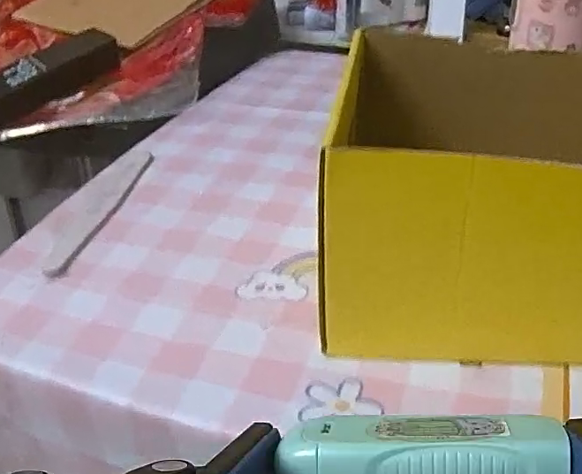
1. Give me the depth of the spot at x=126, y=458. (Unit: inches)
13.4 inches.
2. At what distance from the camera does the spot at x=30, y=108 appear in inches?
25.2 inches.
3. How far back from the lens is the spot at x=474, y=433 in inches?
5.2 inches.
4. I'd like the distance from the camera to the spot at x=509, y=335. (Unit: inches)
12.8 inches.
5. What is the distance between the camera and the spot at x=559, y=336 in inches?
12.6 inches.
